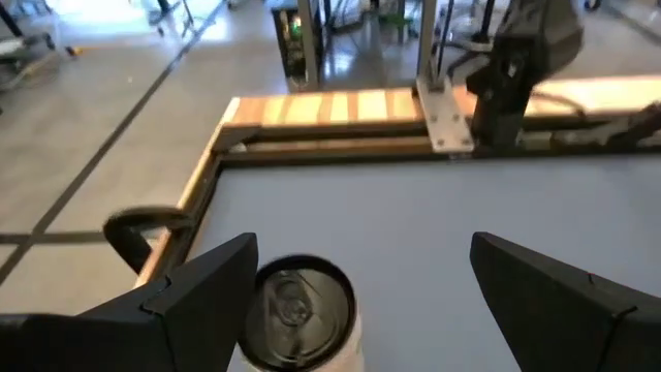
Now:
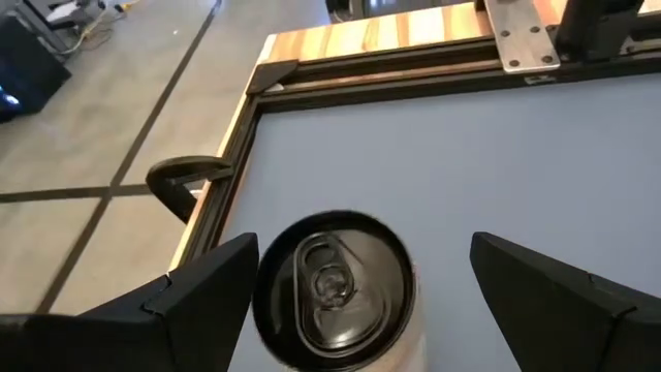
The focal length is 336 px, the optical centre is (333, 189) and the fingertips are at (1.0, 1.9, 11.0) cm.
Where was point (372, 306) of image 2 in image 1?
[324, 325]
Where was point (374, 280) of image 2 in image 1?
[327, 307]
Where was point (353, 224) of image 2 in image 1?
[312, 266]
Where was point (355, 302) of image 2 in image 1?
[312, 322]
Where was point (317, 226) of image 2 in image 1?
[284, 266]
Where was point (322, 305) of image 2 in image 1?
[287, 324]
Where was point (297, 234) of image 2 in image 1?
[270, 270]
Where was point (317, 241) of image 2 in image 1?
[284, 277]
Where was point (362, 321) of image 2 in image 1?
[316, 337]
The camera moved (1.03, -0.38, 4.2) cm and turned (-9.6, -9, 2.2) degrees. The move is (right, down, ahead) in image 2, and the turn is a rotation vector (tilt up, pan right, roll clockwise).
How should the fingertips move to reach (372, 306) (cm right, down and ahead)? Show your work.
In image 1: (324, 325)
Lens distortion: small
Without the rotation = (324, 325) rotated by (9.6, 9, -2.2) degrees = (380, 263)
Shift in y = 263 - 306 = -43 px
Pixels from centre = 263 - 189 = 74 px
Depth = (focal length * move down - pixels from centre * move ahead) / shift = (336 * (-0.38) - 74 * 4.2) / (-43) = (-127.68 - 310.8) / (-43) = -438.48 / (-43) = 10.2 cm
Right of the camera = (x - centre x) * depth / focal length = (372 - 333) * 10.2 / 336 = 1.2 cm
Down from the camera = (y - centre y) * depth / focal length = (306 - 189) * 10.2 / 336 = 3.6 cm
Offset = (right, down, depth) - fingertips = (1.2, 3.6, 10.2) - (1.0, 1.9, 11.0) = (0.2, 1.7, -0.8) cm
Would closing now pinch that exact spot? maybe
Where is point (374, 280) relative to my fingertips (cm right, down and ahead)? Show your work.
In image 1: (327, 307)
Lens distortion: small
Without the rotation = (327, 307) rotated by (9.6, 9, -2.2) degrees = (383, 247)
Shift in y = 247 - 280 = -33 px
Pixels from centre = 247 - 189 = 58 px
Depth = (focal length * move down - pixels from centre * move ahead) / shift = (336 * (-0.38) - 58 * 4.2) / (-33) = (-127.68 - 243.6) / (-33) = -371.28 / (-33) = 11.3 cm
Right of the camera = (x - centre x) * depth / focal length = (374 - 333) * 11.3 / 336 = 1.4 cm
Down from the camera = (y - centre y) * depth / focal length = (280 - 189) * 11.3 / 336 = 3.1 cm
Offset = (right, down, depth) - fingertips = (1.4, 3.1, 11.3) - (1.0, 1.9, 11.0) = (0.4, 1.2, 0.3) cm
Would closing now pinch that exact spot? maybe
